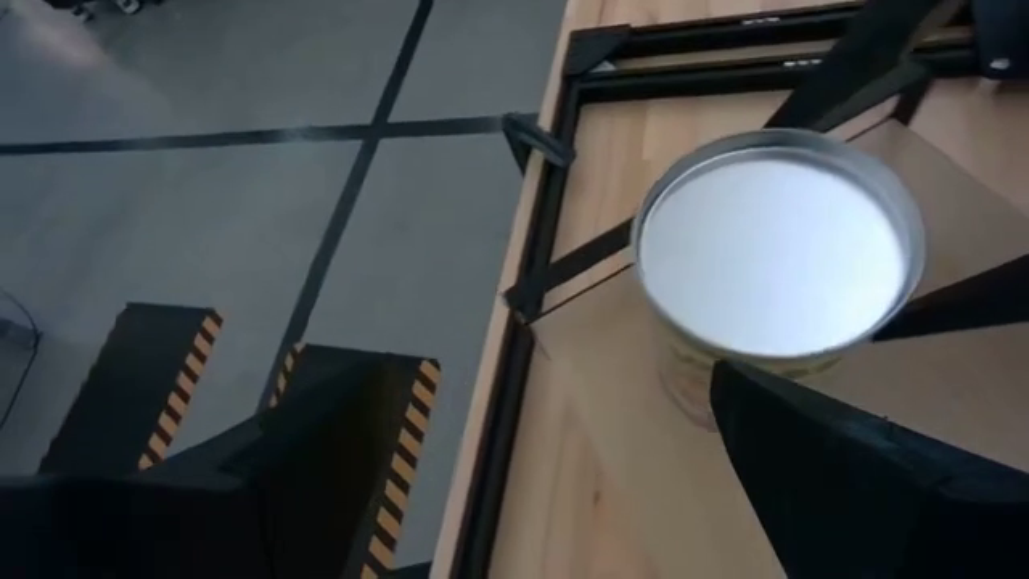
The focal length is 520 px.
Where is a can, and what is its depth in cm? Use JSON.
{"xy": [780, 232], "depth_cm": 13.7}
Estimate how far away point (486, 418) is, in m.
0.37
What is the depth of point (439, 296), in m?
1.45
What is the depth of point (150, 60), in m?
2.55
